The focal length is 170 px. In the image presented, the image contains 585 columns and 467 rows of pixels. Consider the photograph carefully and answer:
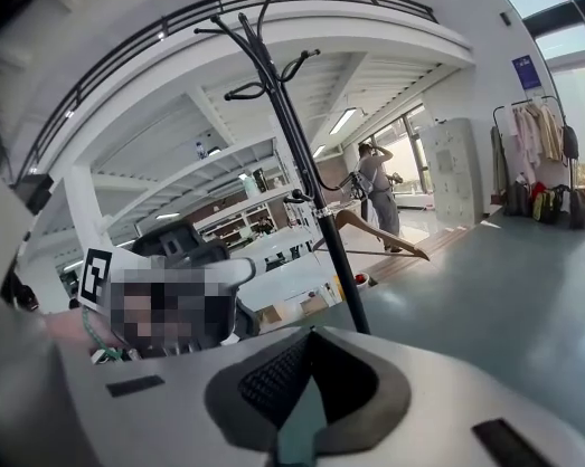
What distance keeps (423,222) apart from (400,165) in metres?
2.110

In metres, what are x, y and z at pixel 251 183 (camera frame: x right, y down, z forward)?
(-0.330, -0.395, 1.316)

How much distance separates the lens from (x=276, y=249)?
4.489ft

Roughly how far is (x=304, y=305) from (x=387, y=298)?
826mm

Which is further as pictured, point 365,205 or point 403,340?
point 365,205

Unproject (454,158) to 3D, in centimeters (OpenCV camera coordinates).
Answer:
(265.9, -133.5, 198.2)

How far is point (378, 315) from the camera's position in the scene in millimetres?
1157

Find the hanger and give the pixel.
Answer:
[383,234]

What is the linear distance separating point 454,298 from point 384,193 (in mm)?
1657

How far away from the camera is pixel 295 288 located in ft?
4.937

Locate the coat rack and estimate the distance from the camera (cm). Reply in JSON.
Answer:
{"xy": [324, 231], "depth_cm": 48.3}

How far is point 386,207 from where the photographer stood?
2190mm

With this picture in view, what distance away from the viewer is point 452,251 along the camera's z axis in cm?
143.0

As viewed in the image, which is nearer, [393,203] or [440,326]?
[440,326]

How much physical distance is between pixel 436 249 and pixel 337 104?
299.5 cm

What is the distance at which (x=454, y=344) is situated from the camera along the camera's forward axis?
2.011 ft

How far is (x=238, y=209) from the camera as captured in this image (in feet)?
4.342

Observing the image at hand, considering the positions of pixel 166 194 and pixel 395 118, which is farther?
pixel 395 118

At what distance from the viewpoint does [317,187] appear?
1.489ft
